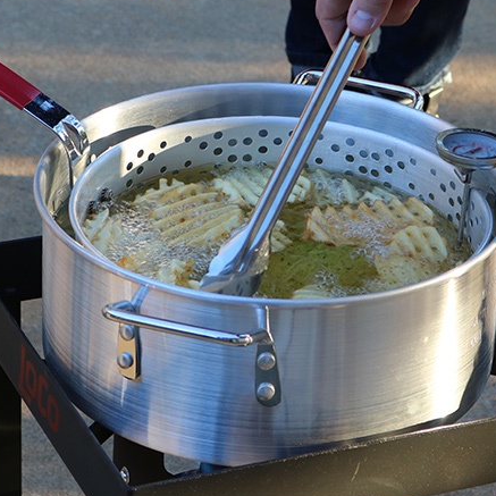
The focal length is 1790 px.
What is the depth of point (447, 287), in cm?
112.8
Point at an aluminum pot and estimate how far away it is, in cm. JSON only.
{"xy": [269, 342], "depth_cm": 108.6}
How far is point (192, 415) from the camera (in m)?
1.127
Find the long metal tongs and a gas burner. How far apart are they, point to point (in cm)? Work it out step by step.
Long metal tongs: pixel (282, 183), depth: about 115.5 cm
Gas burner: pixel (237, 494), depth: about 113.9 cm
Difference across the image: about 19.9 cm
Depth difference = 115.5 - 113.9 = 1.6 cm
Total distance = sqrt(difference across the image^2 + depth difference^2) = sqrt(19.9^2 + 1.6^2) = 20.0 cm
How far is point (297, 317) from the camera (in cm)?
108.4
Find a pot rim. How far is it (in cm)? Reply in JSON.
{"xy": [223, 299], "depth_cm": 107.2}
